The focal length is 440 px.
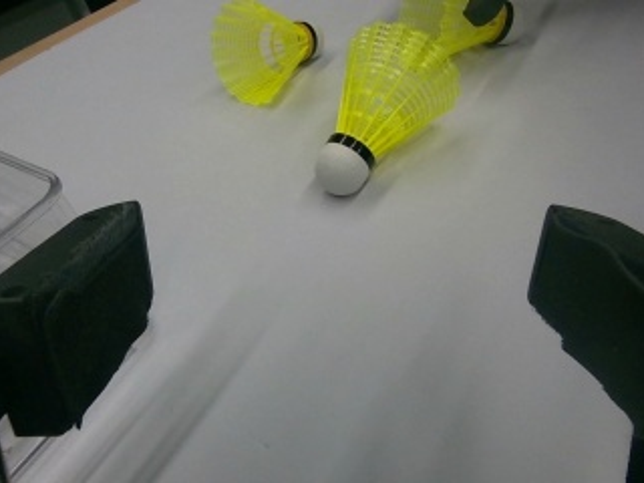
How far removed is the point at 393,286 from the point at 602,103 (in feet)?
0.589

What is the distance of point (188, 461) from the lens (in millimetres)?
144

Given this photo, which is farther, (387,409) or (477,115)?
(477,115)

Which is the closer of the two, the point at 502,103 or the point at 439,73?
the point at 439,73

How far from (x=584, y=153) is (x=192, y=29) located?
0.348 m

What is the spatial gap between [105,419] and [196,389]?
0.034m

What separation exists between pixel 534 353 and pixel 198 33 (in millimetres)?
384

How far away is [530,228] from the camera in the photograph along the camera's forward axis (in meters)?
0.196

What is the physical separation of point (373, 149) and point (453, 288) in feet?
0.253

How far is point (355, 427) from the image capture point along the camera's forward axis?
0.146 meters

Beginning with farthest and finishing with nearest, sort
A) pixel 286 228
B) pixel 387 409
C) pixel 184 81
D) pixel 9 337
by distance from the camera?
pixel 184 81
pixel 286 228
pixel 387 409
pixel 9 337

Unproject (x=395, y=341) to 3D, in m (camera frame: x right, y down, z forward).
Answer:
(0.028, 0.038, 0.166)

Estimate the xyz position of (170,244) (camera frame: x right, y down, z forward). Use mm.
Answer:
(-75, 2, 215)

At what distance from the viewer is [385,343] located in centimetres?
16.6

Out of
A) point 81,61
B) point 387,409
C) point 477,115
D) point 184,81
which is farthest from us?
point 81,61

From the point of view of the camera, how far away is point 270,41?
29.7cm

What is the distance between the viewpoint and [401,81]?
21.7 centimetres

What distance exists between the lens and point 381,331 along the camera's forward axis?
0.556 ft

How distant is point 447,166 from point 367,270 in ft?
0.266

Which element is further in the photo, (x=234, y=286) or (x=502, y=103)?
(x=502, y=103)

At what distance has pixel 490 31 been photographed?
0.292 m

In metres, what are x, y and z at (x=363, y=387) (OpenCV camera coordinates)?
(0.015, 0.052, 0.155)

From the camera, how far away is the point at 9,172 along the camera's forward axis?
14.1 cm
